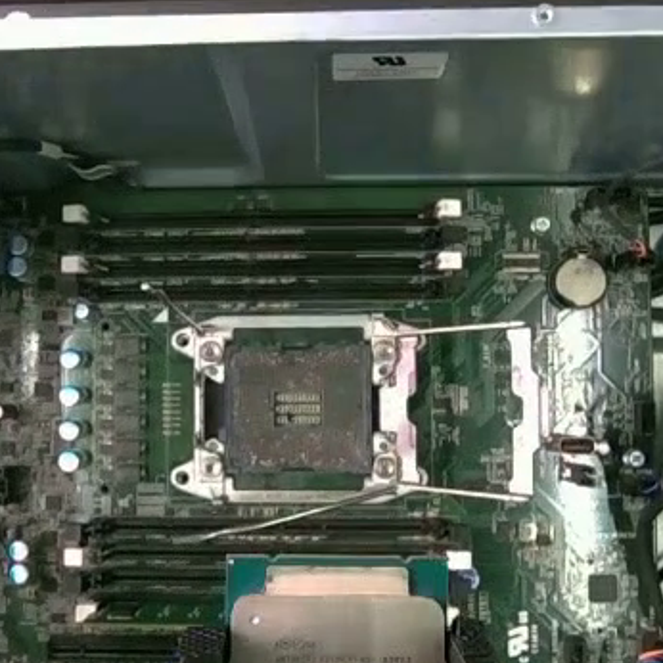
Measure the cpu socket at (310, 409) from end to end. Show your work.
True span ≈ 8.4 cm
Endpoints: (194, 409), (405, 409)
Span in pixels = 405 - 194 = 211 px
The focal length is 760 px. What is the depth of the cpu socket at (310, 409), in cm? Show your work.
Depth = focal length · true span / span in pixels = 760 · 8.4 / 211 = 30.3 cm
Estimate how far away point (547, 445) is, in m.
0.30
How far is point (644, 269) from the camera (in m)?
0.31
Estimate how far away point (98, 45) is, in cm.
16.6
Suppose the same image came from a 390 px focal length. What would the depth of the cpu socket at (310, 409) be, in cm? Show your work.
Depth = focal length · true span / span in pixels = 390 · 8.4 / 211 = 15.5 cm
